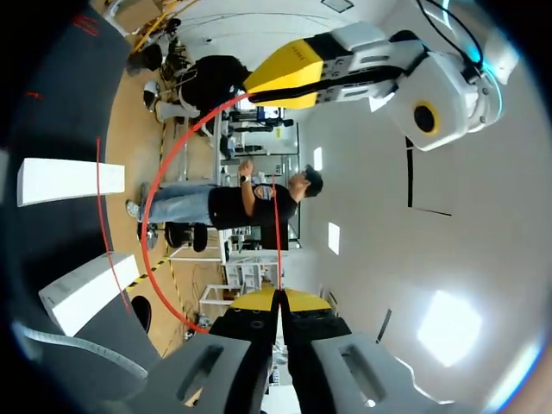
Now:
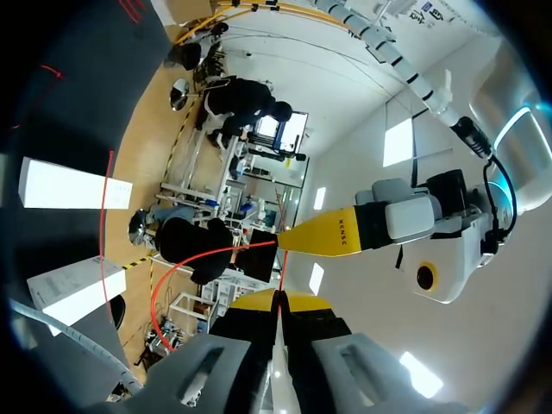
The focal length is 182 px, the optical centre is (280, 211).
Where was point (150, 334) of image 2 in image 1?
[187, 334]
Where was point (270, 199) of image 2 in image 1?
[270, 172]
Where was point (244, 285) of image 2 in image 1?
[266, 262]
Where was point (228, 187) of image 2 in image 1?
[224, 167]
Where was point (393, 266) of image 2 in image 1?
[405, 205]
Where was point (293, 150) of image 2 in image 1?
[278, 116]
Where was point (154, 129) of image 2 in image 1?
[138, 135]
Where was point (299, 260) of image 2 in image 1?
[313, 224]
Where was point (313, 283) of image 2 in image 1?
[332, 243]
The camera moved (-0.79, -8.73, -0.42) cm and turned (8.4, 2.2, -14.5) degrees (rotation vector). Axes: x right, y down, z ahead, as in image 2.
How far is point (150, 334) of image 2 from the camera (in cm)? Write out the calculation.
Same point in image 1: (187, 334)
Lens distortion: too large to triangulate
Estimated depth ≈ 152.9 cm
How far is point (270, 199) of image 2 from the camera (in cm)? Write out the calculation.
Same point in image 1: (270, 172)
Lens distortion: small
Without the rotation = (270, 172) rotated by (-8.4, -2.2, 14.5) degrees = (270, 197)
Shift in y = 197 - 199 = -2 px, too small to triangulate
Estimated depth ≈ 596.9 cm
